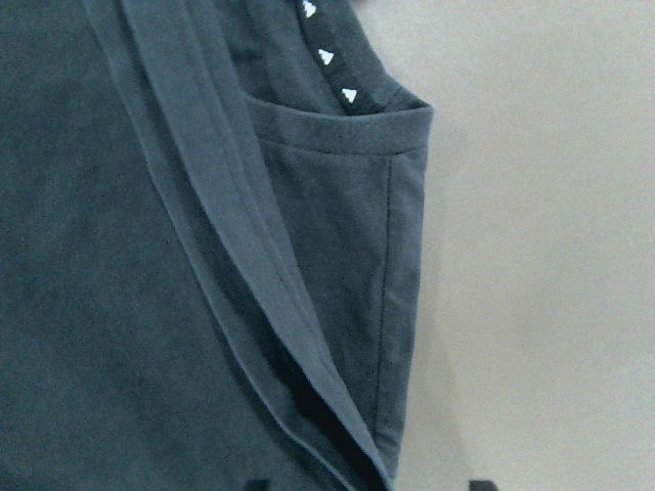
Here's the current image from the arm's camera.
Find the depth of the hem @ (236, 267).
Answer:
18 cm from the camera.
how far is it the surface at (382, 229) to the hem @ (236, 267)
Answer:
Straight line: 6 cm.
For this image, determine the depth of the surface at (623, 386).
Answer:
Roughly 19 cm from the viewpoint.
